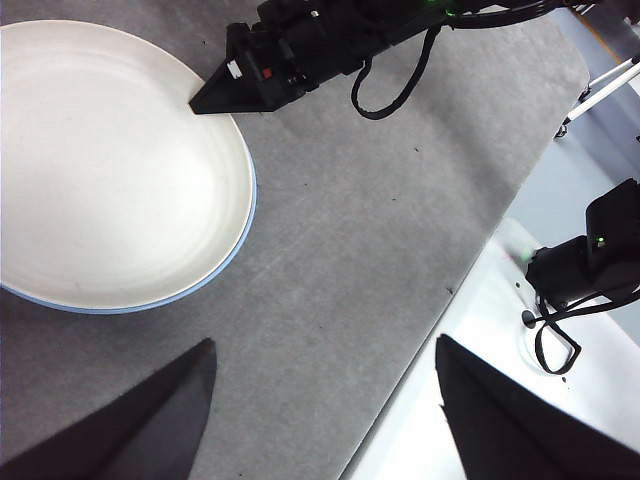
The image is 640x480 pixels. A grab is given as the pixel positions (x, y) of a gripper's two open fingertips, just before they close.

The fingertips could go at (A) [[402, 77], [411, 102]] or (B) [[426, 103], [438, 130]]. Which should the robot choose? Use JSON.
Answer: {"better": "A", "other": "misses"}

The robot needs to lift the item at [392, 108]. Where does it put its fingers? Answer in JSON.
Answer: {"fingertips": [[392, 94], [407, 77]]}

